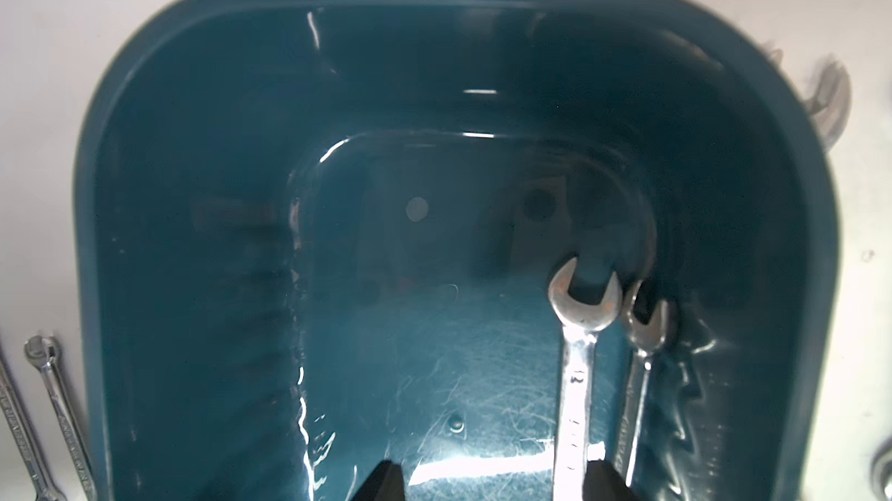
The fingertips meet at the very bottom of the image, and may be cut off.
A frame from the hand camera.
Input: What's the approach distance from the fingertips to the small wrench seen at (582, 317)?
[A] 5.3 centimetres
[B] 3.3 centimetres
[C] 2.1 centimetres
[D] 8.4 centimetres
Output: A
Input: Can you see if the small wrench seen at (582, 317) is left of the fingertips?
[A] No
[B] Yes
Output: A
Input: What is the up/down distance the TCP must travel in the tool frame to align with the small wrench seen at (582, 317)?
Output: Up by 1.1 centimetres.
